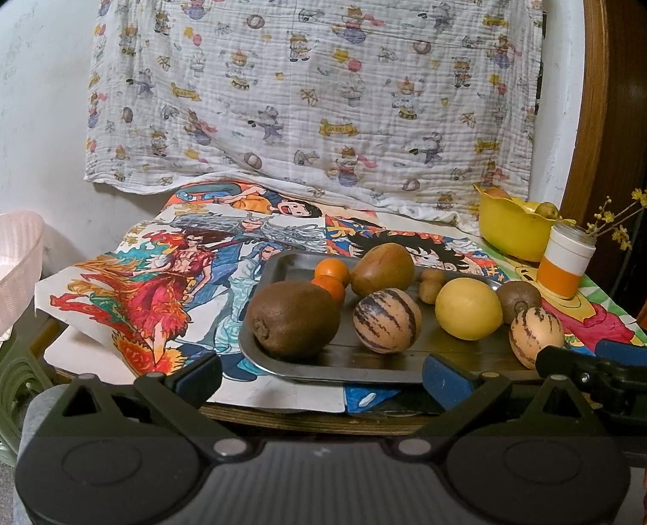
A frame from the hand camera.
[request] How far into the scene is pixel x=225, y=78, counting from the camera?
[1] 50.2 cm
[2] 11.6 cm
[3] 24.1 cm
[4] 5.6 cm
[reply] 1
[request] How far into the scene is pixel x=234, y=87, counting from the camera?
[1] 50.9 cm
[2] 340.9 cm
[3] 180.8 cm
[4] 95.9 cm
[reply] 1
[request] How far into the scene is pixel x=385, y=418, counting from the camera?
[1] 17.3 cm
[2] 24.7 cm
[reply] 1
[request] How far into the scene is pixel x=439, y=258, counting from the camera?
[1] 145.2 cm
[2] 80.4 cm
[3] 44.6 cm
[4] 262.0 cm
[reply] 3
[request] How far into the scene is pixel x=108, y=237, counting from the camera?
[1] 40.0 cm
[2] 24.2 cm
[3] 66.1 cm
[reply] 3
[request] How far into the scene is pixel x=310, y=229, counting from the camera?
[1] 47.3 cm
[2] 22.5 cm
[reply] 1
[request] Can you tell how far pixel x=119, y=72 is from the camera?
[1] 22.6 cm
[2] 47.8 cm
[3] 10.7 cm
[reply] 2
